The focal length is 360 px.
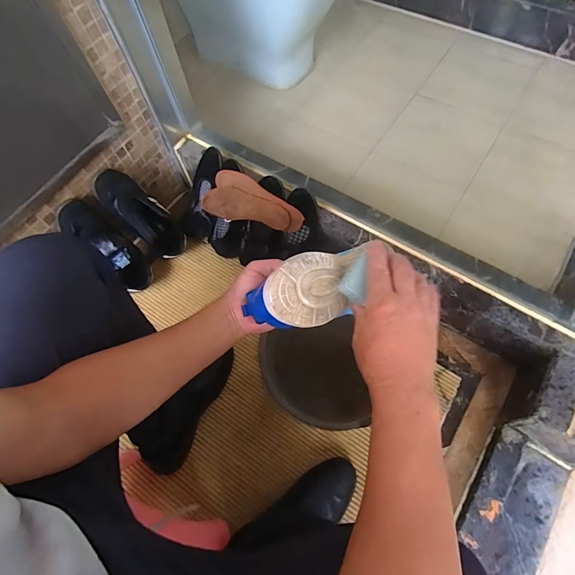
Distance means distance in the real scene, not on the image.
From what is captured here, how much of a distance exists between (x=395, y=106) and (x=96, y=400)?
1.229 meters

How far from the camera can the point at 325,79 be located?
4.176ft

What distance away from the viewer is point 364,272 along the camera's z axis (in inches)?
15.78

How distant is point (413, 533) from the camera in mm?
253

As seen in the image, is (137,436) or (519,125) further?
(519,125)

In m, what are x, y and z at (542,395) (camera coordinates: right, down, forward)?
(0.459, 0.194, 0.641)

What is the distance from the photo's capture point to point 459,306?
759mm

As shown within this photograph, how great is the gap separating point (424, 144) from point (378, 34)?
53.9 centimetres

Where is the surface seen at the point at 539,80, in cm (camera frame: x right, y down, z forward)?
(85.4, -69.8, 121.4)

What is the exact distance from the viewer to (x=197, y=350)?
46.7cm

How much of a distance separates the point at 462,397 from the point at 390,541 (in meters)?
0.614

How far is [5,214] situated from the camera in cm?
73.8

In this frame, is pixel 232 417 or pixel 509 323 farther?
pixel 232 417

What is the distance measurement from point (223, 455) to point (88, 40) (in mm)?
871

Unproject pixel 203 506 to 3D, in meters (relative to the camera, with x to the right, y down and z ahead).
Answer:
(-0.166, 0.434, 0.723)

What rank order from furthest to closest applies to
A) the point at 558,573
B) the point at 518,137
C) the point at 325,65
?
the point at 325,65 → the point at 518,137 → the point at 558,573

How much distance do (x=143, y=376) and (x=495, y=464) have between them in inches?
26.29

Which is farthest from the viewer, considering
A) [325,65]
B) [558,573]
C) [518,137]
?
[325,65]

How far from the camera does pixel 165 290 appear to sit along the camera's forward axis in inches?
38.88

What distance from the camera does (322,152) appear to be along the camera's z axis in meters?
1.134

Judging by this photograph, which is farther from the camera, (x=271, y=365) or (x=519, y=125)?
(x=519, y=125)

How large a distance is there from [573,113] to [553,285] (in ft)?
2.244

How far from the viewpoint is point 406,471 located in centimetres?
28.3
